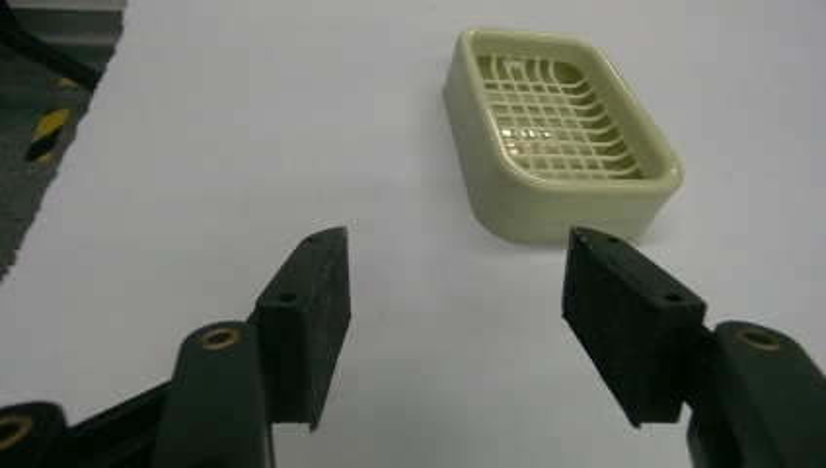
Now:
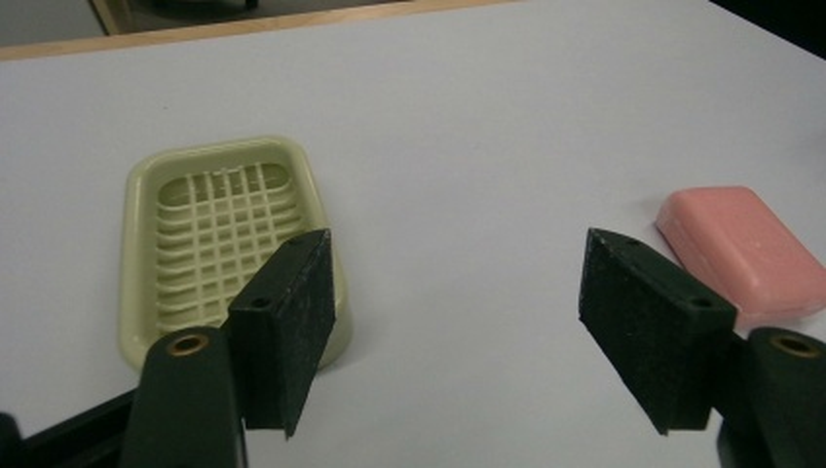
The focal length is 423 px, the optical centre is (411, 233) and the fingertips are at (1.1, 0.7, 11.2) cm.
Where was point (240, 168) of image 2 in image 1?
[536, 60]
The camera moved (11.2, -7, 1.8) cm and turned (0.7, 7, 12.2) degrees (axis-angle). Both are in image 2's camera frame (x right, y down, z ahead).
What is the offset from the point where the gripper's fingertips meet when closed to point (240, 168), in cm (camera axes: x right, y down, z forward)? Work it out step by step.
In image 1: (536, 60)
Lens distortion: small
Corrected for the turn = (536, 60) rotated by (-0.7, -7, -12.2) degrees = (444, 53)
Shift in x = 444 - 240 = 204 px
Pixels from centre = 444 - 411 = 33 px
Depth = (focal length × move right - pixels from centre × move ahead) / shift = (423 × 11.2 - 33 × 1.8) / 204 = (4737.6 - 59.4) / 204 = 4678.2 / 204 = 22.9 cm
Right of the camera = (x - centre x) × depth / focal length = (240 - 411) × 22.9 / 423 = -9.3 cm
Down from the camera = (y - centre y) × depth / focal length = (168 - 233) × 22.9 / 423 = -3.5 cm
Offset = (right, down, depth) - fingertips = (-9.3, -3.5, 22.9) - (1.1, 0.7, 11.2) = (-10.4, -4.2, 11.7) cm
Between the fingers? no
